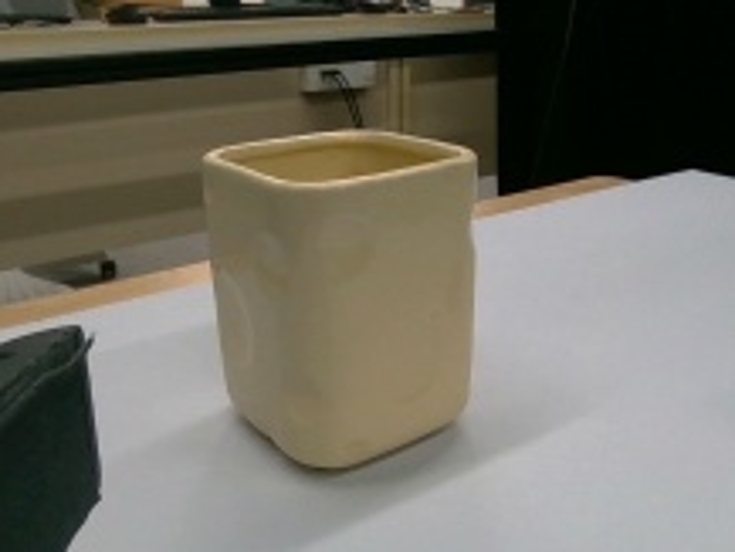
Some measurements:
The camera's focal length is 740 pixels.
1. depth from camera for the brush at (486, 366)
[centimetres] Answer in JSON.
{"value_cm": null}
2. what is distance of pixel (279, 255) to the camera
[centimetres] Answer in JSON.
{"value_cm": 23.6}
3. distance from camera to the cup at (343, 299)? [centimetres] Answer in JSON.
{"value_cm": 24.0}
